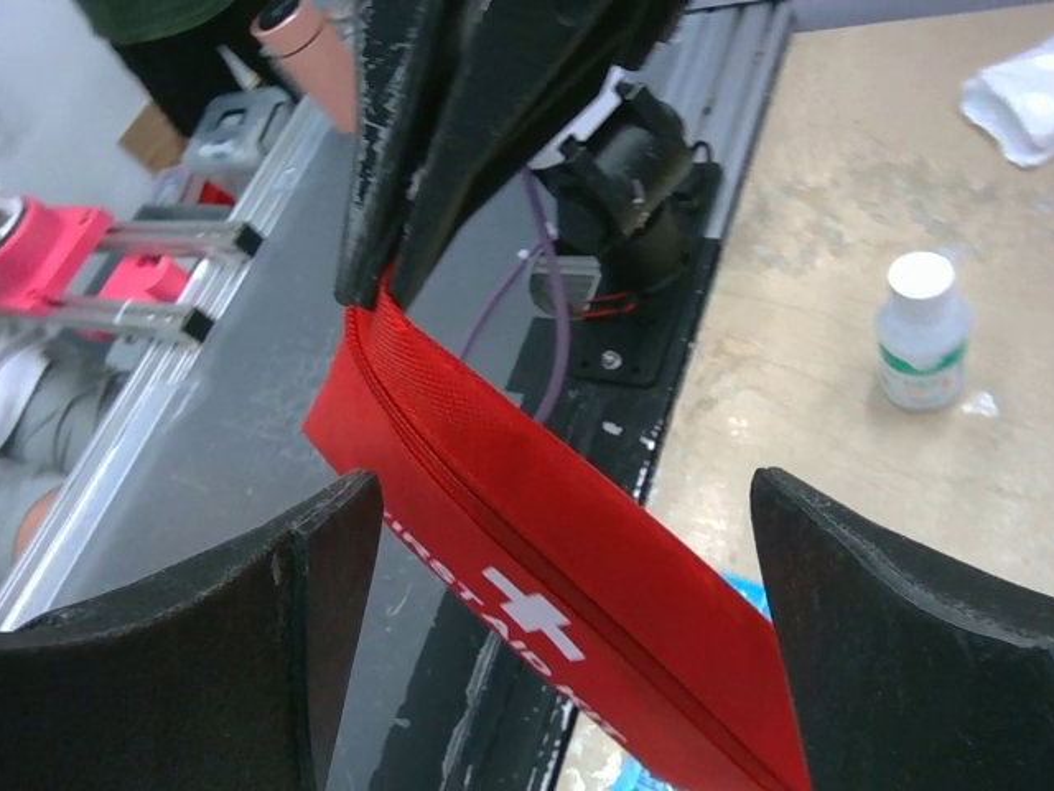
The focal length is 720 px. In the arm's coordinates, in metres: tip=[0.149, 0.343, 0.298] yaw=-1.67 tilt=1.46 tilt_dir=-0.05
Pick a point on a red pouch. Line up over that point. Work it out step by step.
Red pouch: at (620, 617)
Where the gripper would land: (571, 485)
Gap right in the image ≈ 0.001 m
Gap up in the image ≈ -0.021 m
Image right, in the arm's axes = (cos(yaw), sin(yaw)) = (cos(-1.67), sin(-1.67)) = (-0.099, -0.995)
Image up, in the arm's axes = (-sin(yaw), cos(yaw)) = (0.995, -0.099)
Move = gap right * image right + gap up * image up = 0.001 * (-0.099, -0.995) + (-0.021) * (0.995, -0.099) = (-0.021, 0.001) m
Target = tip + move = (0.149, 0.343) + (-0.021, 0.001) = (0.128, 0.344) m
Distance to move = sqrt((-0.021)^2 + 0.001^2) = 0.021 m
Lined up to begin with (within 0.02 m)? 0.021 >= 0.02, so no
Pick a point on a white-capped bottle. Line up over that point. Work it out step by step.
White-capped bottle: at (926, 313)
Where the gripper would land: (571, 485)
Gap right in the image ≈ 0.107 m
Gap up in the image ≈ 0.157 m
Image right, in the arm's axes = (cos(yaw), sin(yaw)) = (cos(-1.67), sin(-1.67)) = (-0.099, -0.995)
Image up, in the arm's axes = (-sin(yaw), cos(yaw)) = (0.995, -0.099)
Move = gap right * image right + gap up * image up = 0.107 * (-0.099, -0.995) + 0.157 * (0.995, -0.099) = (0.146, -0.122) m
Target = tip + move = (0.149, 0.343) + (0.146, -0.122) = (0.295, 0.221) m
Distance to move = sqrt(0.146^2 + (-0.122)^2) = 0.190 m
Lined up to begin with (within 0.02 m)? 0.190 >= 0.02, so no
